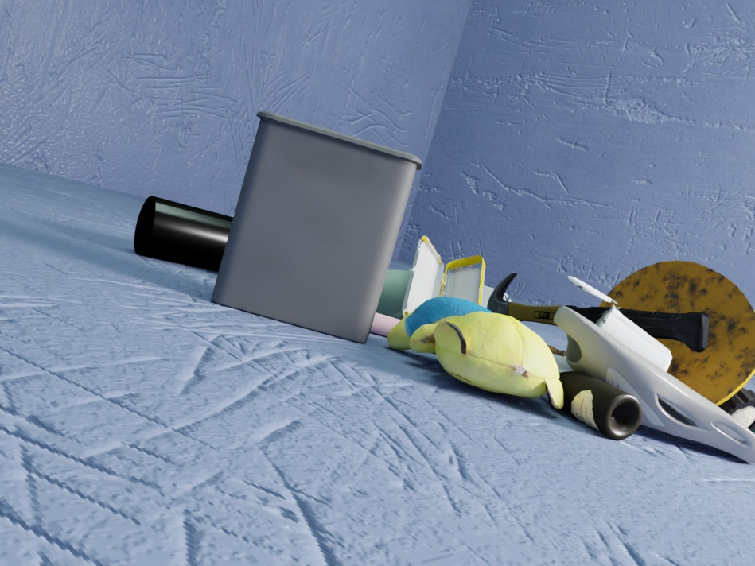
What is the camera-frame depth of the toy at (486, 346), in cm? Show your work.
Edge pixels: (390, 330), (564, 394)
True size across the view: about 19.9 cm
Size in the image = sqrt((564 - 390)^2 + (394 - 330)^2) = 185 px
Focal length: about 730 px
Depth = focal length * true size / size in the image = 730 * 19.9 / 185 = 78.5 cm
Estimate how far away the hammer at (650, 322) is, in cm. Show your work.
Edge pixels: (492, 291), (708, 336)
True size across the view: about 29.8 cm
Size in the image = sqrt((708 - 492)^2 + (336 - 291)^2) = 221 px
Depth = focal length * true size / size in the image = 730 * 29.8 / 221 = 98.4 cm
